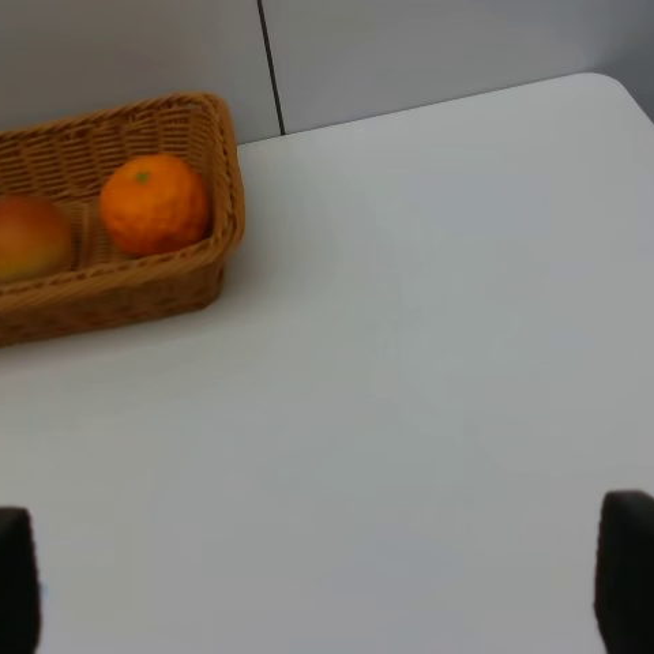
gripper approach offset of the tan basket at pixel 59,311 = 376 mm
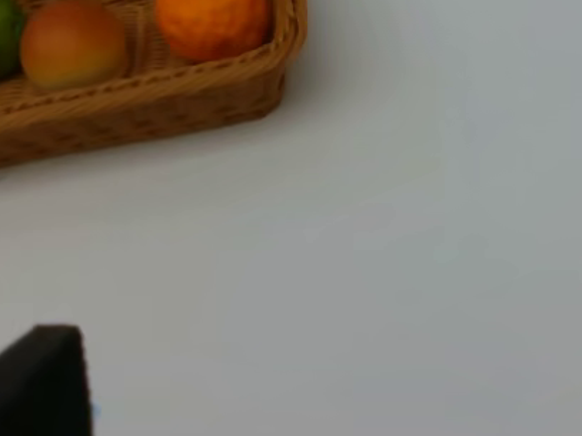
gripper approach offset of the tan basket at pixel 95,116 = 369 mm
